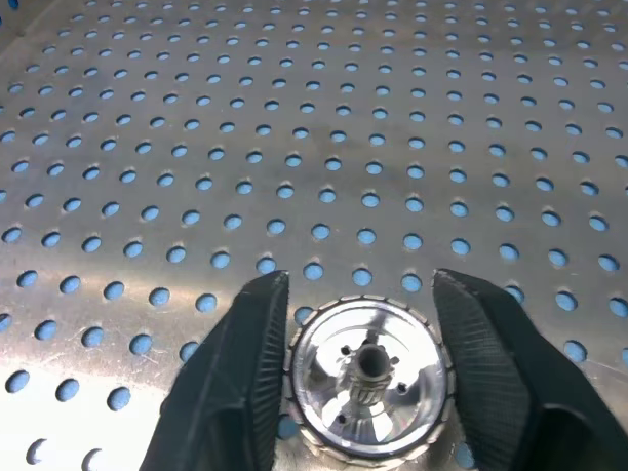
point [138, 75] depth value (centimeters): 22.1
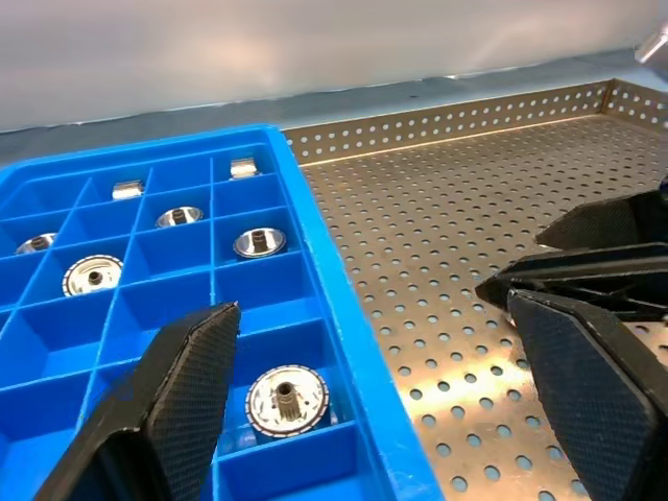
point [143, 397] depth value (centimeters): 6.3
